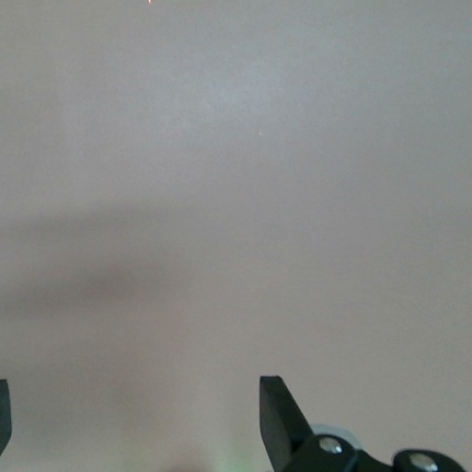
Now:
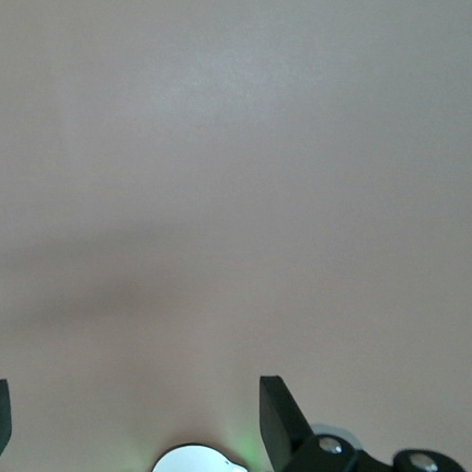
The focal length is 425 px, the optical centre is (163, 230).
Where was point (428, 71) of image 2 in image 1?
[444, 118]
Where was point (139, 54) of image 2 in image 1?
[150, 85]
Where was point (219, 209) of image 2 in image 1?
[224, 247]
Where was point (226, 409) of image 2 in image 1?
[219, 445]
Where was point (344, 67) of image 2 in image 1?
[359, 109]
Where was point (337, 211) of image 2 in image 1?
[343, 254]
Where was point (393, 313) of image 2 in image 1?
[393, 358]
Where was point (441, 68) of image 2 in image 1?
[457, 116]
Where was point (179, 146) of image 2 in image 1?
[186, 180]
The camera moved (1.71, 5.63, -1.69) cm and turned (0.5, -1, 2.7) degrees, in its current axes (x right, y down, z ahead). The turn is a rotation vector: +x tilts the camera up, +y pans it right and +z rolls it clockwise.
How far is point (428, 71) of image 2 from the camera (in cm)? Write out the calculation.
In image 1: (444, 118)
Lens distortion: small
With the camera's turn undone = (444, 118) rotated by (-0.5, 1, -2.7) degrees = (449, 107)
Disparity in y = 107 - 71 = 36 px
Pixels from centre = 107 - 230 = -123 px
Depth = (focal length · move down - pixels from centre · move ahead) / disparity = (425 · 5.63 - (-123) · (-1.69)) / 36 = (2392.75 - 207.87) / 36 = 2184.88 / 36 = 60.7 cm
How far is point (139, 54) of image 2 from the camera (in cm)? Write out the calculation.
In image 1: (150, 85)
Lens distortion: small
With the camera's turn undone = (150, 85) rotated by (-0.5, 1, -2.7) degrees = (151, 90)
Disparity in y = 90 - 54 = 36 px
Pixels from centre = 90 - 230 = -140 px
Depth = (focal length · move down - pixels from centre · move ahead) / disparity = (425 · 5.63 - (-140) · (-1.69)) / 36 = (2392.75 - 236.6) / 36 = 2156.15 / 36 = 59.9 cm
